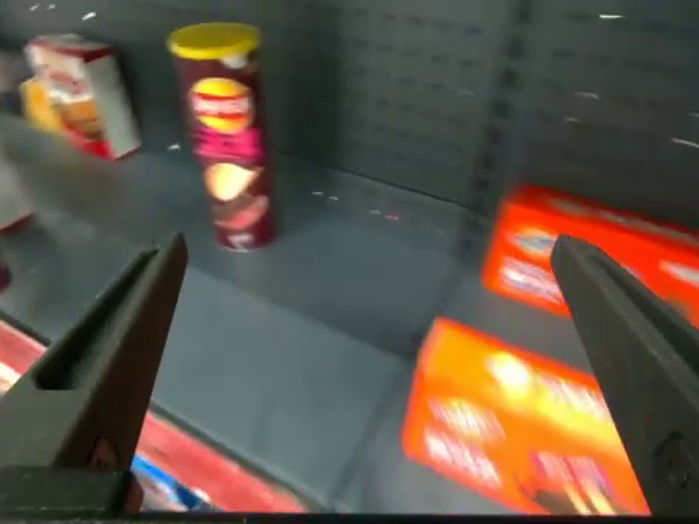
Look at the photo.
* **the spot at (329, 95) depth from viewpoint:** 458 mm.
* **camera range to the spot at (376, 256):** 480 mm.
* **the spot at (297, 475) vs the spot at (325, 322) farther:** The spot at (325, 322).
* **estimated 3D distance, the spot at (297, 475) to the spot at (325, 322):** 135 mm.
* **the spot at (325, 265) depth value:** 469 mm.
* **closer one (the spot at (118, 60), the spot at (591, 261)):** The spot at (591, 261).
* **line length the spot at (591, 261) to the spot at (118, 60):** 625 mm.
